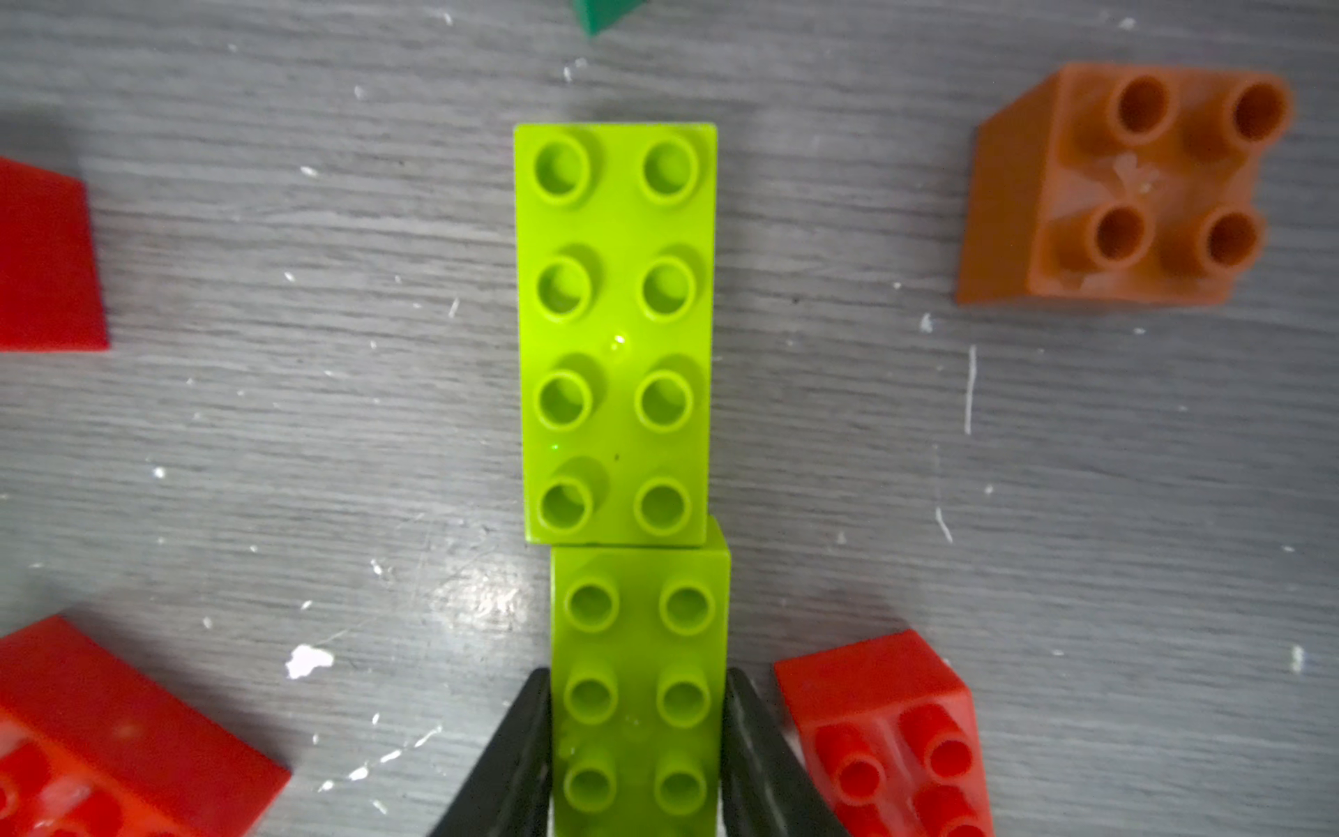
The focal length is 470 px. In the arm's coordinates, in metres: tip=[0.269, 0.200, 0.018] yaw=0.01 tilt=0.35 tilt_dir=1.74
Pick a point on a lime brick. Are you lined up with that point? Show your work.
Lime brick: pixel (637, 653)
Going straight down, the gripper lands at: (648, 689)
Error right in the picture ~ -0.002 m
Error up in the picture ~ 0.016 m
Picture right, in the arm's axes = (cos(yaw), sin(yaw)) = (cos(0.01), sin(0.01)) = (1.000, 0.010)
Picture up, in the arm's axes = (-sin(yaw), cos(yaw)) = (-0.010, 1.000)
Move = error right * picture right + error up * picture up = -0.002 * (1.000, 0.010) + 0.016 * (-0.010, 1.000) = (-0.002, 0.016) m
New position = tip + move = (0.269, 0.200) + (-0.002, 0.016) = (0.267, 0.216) m
Length of the move = sqrt((-0.002)**2 + 0.016**2) = 0.016 m
Lined up (within 0.02 m)? 0.016 < 0.02, so yes
